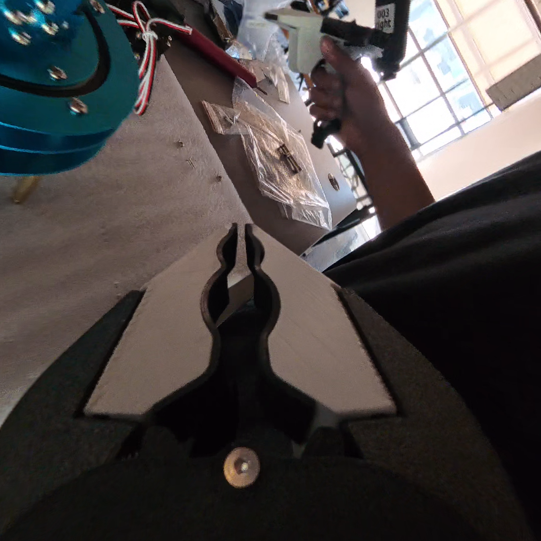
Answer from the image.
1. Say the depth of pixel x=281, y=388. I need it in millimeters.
It's roughly 71 mm from the lens.
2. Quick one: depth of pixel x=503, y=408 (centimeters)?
15.4 cm, roughly.
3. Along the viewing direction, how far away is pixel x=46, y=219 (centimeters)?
16.2 cm, roughly.
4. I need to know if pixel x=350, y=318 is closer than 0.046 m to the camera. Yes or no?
no
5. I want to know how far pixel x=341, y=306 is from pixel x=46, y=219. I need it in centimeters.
roughly 16.0 cm
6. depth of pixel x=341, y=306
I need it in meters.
0.092 m from the camera.
